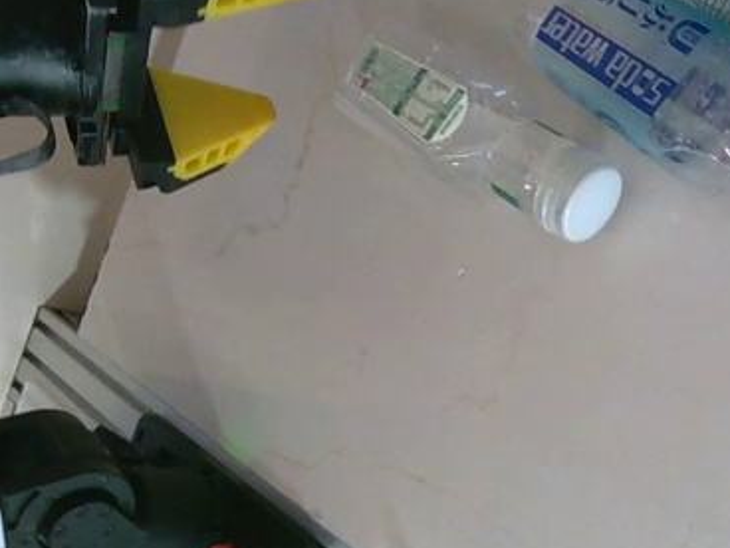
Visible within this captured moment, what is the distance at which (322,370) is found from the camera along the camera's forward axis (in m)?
0.474

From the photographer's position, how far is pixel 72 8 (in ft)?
1.005

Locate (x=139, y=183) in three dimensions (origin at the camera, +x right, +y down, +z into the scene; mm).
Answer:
(-106, -42, 384)

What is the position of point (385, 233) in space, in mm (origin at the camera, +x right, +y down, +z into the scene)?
(13, -23, 464)

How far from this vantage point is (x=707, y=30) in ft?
0.979

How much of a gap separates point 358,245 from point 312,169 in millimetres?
74

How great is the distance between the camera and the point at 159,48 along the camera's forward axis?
701mm

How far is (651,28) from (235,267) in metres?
0.332

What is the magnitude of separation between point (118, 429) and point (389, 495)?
0.909 ft

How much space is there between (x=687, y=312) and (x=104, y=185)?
56.9cm

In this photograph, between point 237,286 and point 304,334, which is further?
point 237,286

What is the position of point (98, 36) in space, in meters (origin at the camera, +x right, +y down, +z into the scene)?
(-0.095, -0.084, 0.297)

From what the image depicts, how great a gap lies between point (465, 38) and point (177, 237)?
274 millimetres

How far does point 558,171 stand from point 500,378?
10.9 centimetres

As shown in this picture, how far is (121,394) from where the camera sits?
615mm

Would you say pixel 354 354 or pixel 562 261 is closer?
pixel 562 261

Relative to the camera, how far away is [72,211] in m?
0.733

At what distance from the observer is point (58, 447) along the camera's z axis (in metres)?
0.414

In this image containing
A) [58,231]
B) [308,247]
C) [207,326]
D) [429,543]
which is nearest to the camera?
[429,543]

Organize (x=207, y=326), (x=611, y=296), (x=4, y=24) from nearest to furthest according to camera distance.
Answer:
1. (x=4, y=24)
2. (x=611, y=296)
3. (x=207, y=326)

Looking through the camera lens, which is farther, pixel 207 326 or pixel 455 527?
pixel 207 326

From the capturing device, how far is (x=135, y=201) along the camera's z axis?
2.180ft

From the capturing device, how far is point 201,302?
573 millimetres
